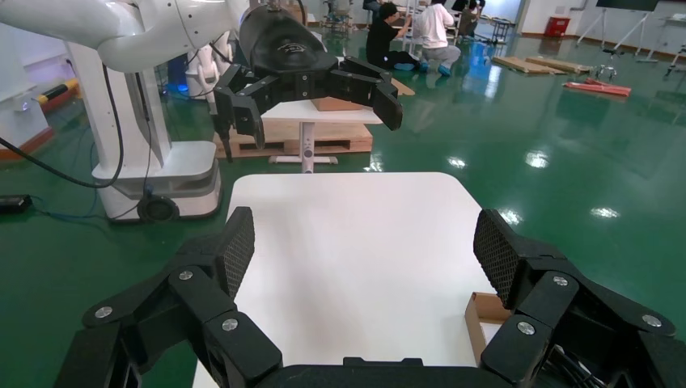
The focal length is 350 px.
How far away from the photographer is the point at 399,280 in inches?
24.21

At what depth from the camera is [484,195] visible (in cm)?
228.5

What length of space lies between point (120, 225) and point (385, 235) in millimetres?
1744

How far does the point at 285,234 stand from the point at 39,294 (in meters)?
1.466

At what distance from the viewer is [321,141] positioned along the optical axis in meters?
2.803

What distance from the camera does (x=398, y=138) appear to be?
297.3 centimetres

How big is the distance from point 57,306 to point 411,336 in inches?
63.47

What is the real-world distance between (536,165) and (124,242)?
8.906 feet

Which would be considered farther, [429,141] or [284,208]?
[429,141]

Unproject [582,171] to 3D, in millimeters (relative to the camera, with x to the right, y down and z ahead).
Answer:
(1714, -189, 2533)

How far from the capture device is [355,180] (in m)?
0.888

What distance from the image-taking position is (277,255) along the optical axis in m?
0.672

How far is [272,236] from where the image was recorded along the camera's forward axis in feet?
2.342

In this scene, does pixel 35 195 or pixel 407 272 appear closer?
pixel 407 272

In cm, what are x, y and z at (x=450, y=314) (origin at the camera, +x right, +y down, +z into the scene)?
(16.7, 18.4, 55.4)

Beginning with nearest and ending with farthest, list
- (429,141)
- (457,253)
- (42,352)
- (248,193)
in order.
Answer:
1. (457,253)
2. (248,193)
3. (42,352)
4. (429,141)

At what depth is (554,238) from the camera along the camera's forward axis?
192.7 cm

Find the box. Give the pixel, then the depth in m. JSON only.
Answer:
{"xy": [484, 310], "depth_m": 0.541}
